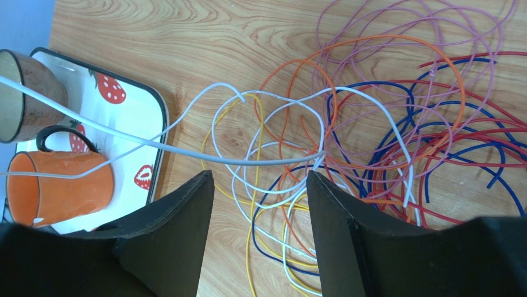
Operator: If you cut the photo in half but wanted to keep the orange mug at <48, 200>, which half would you throw away, right or left?
Robot: Right
Operator: Suppose the right side of the image were blacked out. Would the brown mug at <28, 116> be hidden?
Robot: No
Operator: If you cropped rows off the top of the photo one at a time, which of the orange mug at <48, 200> or the brown mug at <28, 116> would disappear first?
Robot: The brown mug
Operator: Once the photo is flipped left to right, which side of the frame holds the orange mug at <48, 200>, left or right?
Robot: Right
Operator: As seen from the camera, a string stretched from the brown mug at <28, 116> to the gripper would run in which direction, left or right?
Robot: Right
